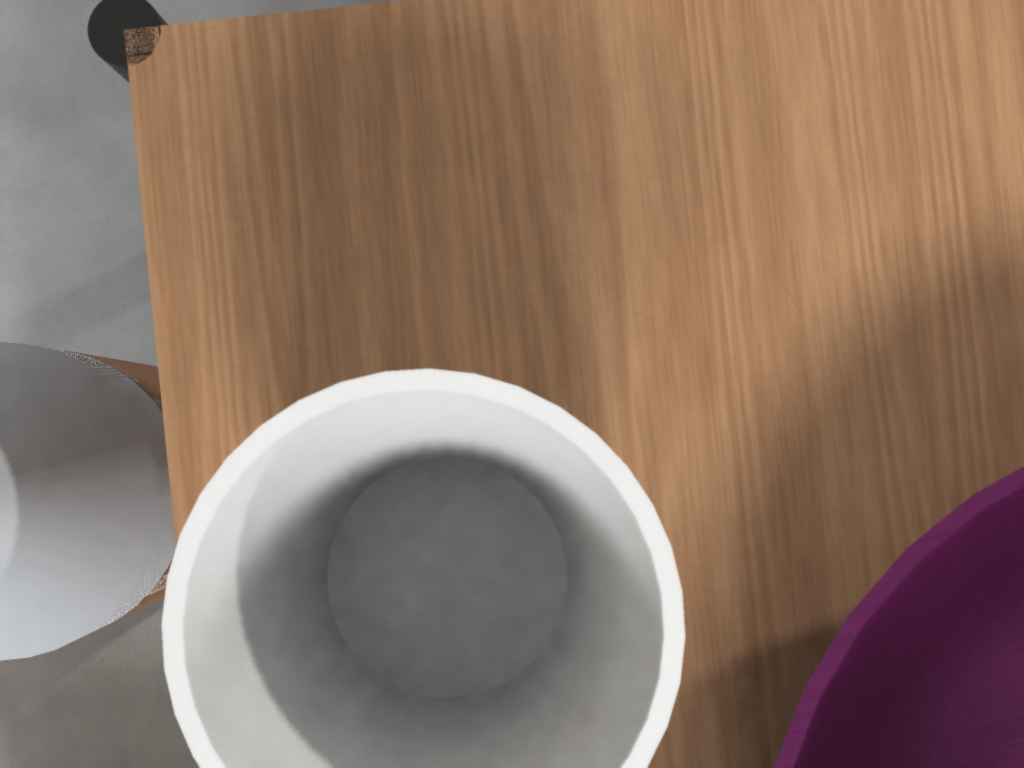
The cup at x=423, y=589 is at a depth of 33.2 cm.
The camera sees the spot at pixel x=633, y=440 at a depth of 33.7 cm.
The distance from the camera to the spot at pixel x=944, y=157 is 33.8 cm.
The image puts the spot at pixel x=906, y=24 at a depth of 33.9 cm.
